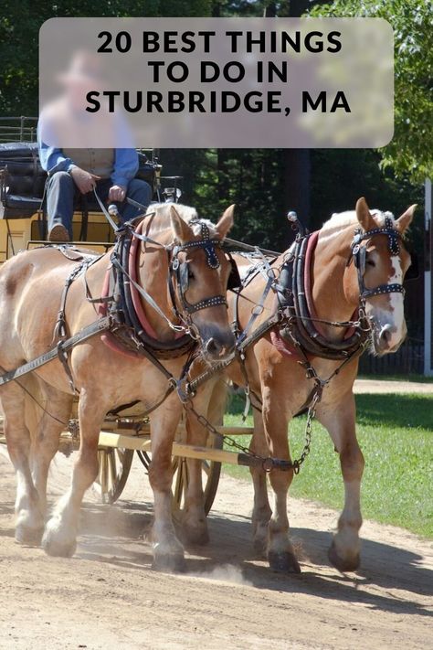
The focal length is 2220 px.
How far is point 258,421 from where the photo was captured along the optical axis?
1636 centimetres

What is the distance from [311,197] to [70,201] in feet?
129

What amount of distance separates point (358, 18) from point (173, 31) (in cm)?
2060

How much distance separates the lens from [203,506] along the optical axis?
16.4 m

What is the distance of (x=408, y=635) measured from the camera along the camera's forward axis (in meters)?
11.2

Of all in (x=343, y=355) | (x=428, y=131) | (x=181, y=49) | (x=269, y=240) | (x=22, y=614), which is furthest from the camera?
(x=269, y=240)

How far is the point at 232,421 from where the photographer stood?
30.9 meters

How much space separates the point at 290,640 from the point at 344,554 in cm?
405

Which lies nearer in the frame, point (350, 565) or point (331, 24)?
point (350, 565)

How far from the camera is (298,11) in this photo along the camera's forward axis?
52.5 metres

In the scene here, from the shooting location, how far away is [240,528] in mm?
17812

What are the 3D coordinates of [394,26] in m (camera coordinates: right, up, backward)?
(1.88, 3.15, -23.45)

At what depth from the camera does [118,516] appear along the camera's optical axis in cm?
1795

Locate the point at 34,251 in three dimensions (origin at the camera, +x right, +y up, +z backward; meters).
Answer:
(-1.34, 0.54, -16.30)

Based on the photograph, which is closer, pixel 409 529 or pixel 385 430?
pixel 409 529

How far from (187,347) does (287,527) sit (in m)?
1.49

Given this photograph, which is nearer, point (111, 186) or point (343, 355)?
point (343, 355)

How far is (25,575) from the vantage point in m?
12.3

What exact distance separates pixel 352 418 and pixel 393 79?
985cm

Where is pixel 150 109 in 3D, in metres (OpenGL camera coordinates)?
(-1.34, 4.36, -44.81)

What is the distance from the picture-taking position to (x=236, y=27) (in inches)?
2041

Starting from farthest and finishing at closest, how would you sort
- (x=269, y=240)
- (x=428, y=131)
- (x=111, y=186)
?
(x=269, y=240), (x=428, y=131), (x=111, y=186)

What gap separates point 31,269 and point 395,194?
132 feet
